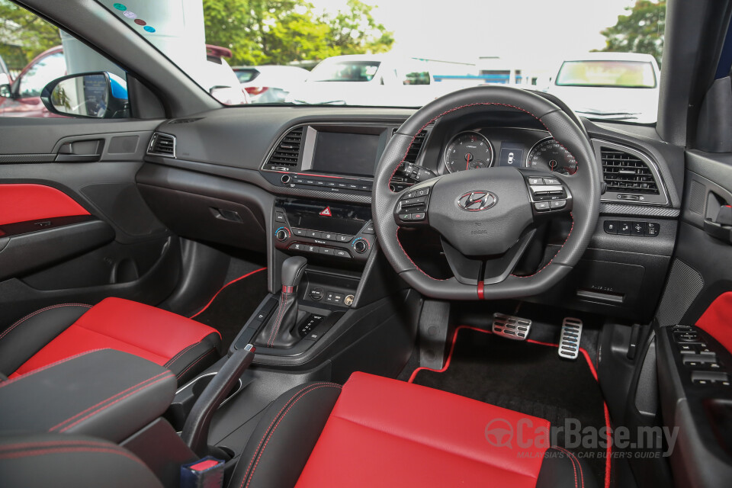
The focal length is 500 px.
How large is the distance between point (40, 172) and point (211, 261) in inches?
41.4

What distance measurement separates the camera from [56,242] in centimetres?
220

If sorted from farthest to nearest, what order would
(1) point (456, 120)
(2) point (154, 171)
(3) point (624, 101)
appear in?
(2) point (154, 171), (3) point (624, 101), (1) point (456, 120)

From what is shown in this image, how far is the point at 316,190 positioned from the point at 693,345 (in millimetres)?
1352

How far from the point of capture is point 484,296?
136cm

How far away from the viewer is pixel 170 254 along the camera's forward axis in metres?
2.82

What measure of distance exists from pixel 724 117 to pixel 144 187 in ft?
8.04

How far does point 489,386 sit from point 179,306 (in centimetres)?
171

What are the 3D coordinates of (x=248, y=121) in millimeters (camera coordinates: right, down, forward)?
(-544, -565, 2326)

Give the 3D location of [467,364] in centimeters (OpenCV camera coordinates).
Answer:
(49, 58, 240)

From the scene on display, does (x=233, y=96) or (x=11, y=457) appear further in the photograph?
(x=233, y=96)

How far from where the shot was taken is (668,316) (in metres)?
1.79

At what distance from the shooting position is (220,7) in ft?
25.3

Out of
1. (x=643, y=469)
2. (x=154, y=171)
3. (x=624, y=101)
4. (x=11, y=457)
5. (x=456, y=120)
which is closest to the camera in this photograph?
(x=11, y=457)

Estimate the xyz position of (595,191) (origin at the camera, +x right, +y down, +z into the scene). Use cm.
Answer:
(58, -13, 126)

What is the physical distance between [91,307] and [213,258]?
109 centimetres

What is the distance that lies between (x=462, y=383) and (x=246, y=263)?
1462 mm

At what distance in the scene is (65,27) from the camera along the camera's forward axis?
6.56ft

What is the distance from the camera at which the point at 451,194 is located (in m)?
1.39

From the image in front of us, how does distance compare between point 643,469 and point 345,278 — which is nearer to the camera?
point 643,469

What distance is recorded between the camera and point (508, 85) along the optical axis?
1.33m

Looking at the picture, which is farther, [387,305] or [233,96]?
[233,96]

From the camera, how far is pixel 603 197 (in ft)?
5.64
